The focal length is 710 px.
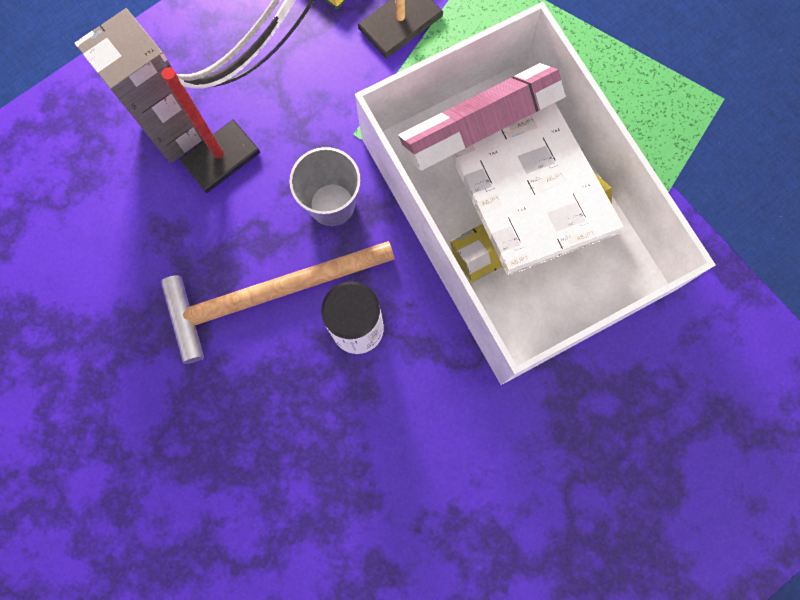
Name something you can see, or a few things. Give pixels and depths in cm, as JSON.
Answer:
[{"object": "can", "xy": [353, 317], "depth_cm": 79.4}, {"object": "cup", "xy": [326, 185], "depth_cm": 95.3}]

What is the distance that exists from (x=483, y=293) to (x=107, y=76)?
0.505 metres

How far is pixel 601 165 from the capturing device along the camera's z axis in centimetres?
93.1

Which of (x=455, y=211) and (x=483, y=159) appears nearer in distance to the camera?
(x=483, y=159)

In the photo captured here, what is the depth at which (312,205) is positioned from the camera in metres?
0.947

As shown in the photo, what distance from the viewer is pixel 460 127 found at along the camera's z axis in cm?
83.8

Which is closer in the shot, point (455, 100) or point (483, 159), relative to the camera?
point (483, 159)

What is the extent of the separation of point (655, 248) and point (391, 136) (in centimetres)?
37.5

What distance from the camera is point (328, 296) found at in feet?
2.622

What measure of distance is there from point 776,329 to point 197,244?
29.71 inches

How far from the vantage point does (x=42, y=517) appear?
34.21 inches

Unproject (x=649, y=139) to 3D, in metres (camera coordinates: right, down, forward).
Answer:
(0.337, -0.217, 0.964)

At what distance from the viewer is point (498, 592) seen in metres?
0.844

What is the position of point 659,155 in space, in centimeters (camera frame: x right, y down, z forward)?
(34.9, -19.4, 95.9)

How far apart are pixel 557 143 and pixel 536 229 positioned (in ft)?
0.395

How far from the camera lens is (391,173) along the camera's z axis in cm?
88.5

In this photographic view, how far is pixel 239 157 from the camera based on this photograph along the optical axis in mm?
950
